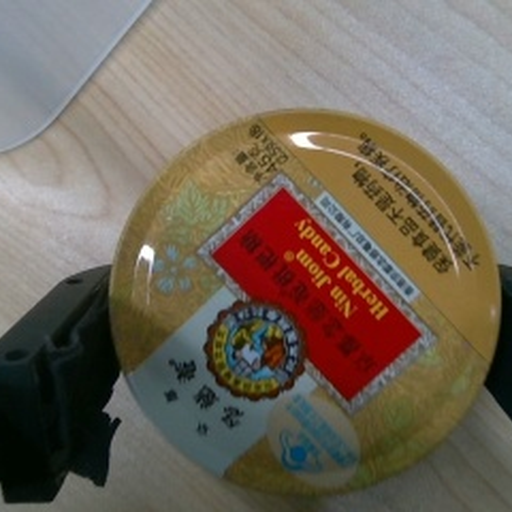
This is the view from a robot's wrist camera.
Can you estimate how wide the red label actually is (inches)? 0.6 inches
how long the red label in real life
Use inches. 1.4 inches
From where this photo was taken, how far away is the red label (inches)? 3.3 inches
